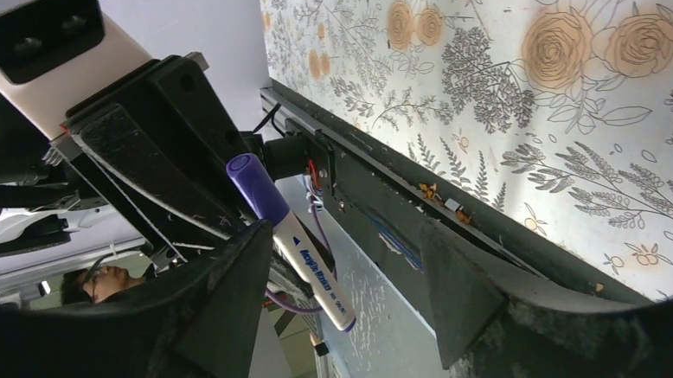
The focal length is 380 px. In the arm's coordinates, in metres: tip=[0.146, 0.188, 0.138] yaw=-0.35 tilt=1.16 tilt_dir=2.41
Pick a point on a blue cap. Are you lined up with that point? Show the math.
Blue cap: at (246, 172)
Where the gripper would land if lowered straight down: (573, 153)
Offset right in the picture ≈ -0.015 m
Offset up in the picture ≈ 0.023 m (measured parallel to the ground, though from here the point appears below the landing spot)
Picture right, in the arm's axes = (cos(yaw), sin(yaw)) = (cos(-0.35), sin(-0.35)) = (0.939, -0.343)
Picture up, in the arm's axes = (-sin(yaw), cos(yaw)) = (0.343, 0.939)
Move = offset right · picture right + offset up · picture up = -0.015 · (0.939, -0.343) + 0.023 · (0.343, 0.939) = (-0.006, 0.027) m
Target = tip + move = (0.146, 0.188) + (-0.006, 0.027) = (0.140, 0.215) m
Length of the move = √((-0.006)² + 0.027²) = 0.028 m
Lined up (within 0.02 m)? 0.028 ≥ 0.02, so no
